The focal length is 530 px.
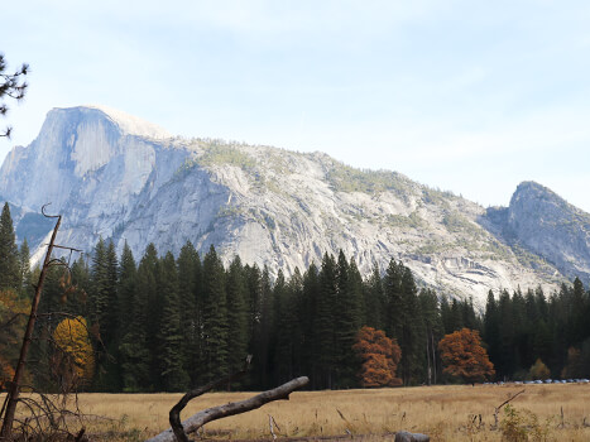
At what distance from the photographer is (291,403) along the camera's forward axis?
123 feet

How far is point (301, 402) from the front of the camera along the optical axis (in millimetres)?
38689

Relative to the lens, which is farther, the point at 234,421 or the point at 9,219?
the point at 9,219

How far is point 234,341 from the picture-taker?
74.9 metres

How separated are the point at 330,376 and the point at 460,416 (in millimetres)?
50761

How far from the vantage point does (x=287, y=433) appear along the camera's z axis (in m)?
20.3

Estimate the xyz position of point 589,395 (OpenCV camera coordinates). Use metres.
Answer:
(18.71, 11.13, 33.77)

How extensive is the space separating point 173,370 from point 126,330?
9731 millimetres

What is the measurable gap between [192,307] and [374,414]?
53.3 metres

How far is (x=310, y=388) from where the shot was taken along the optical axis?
76.7 meters

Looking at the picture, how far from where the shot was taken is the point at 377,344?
71439 millimetres

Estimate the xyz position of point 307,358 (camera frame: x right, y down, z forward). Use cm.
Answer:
(188, 2036, 7863)

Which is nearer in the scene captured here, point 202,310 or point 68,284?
point 68,284

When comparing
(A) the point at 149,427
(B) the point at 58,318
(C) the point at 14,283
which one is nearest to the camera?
(B) the point at 58,318

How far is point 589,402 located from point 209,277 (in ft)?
191

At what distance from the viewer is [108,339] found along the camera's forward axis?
257 ft

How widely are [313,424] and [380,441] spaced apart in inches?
265

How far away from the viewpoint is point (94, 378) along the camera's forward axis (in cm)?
7140

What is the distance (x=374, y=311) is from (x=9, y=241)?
53.3 meters

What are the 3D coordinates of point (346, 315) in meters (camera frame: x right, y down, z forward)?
(7.17, 13.04, 73.35)

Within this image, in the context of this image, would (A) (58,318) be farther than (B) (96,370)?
No

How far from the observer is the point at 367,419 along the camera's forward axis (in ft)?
75.9

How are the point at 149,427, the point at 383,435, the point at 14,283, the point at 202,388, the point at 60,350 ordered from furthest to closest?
the point at 14,283 → the point at 149,427 → the point at 383,435 → the point at 60,350 → the point at 202,388
